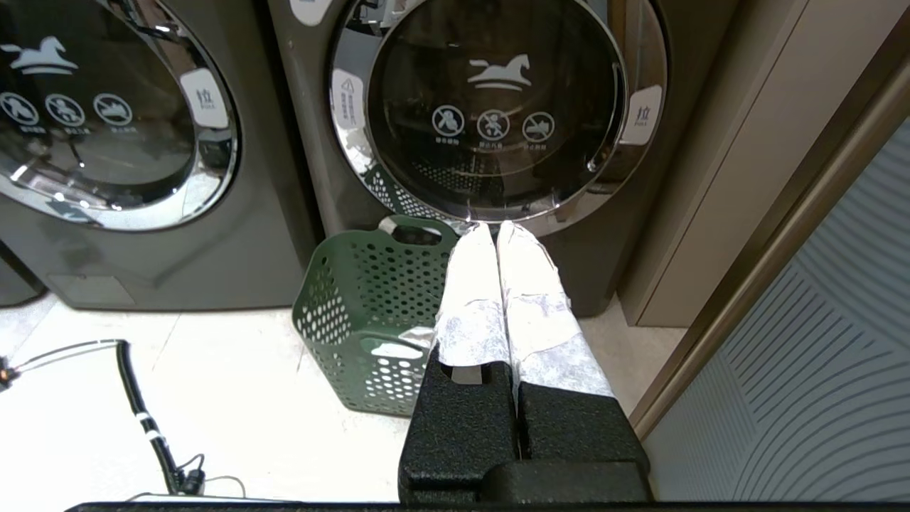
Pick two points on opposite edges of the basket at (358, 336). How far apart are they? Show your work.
Actual span ≈ 38.5 cm
Opposite edges: (343, 402), (388, 217)
Span in pixels = √((388 - 343)² + (402 - 217)²) = 190 px
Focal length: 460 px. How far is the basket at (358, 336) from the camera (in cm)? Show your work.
Distance from the camera = focal length × actual span / span in pixels = 460 × 38.5 / 190 = 93.2 cm
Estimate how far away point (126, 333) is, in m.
1.10
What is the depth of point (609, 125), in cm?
74.5
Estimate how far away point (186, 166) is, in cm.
84.0
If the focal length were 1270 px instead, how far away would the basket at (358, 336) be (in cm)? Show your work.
Distance from the camera = focal length × actual span / span in pixels = 1270 × 38.5 / 190 = 257.3 cm
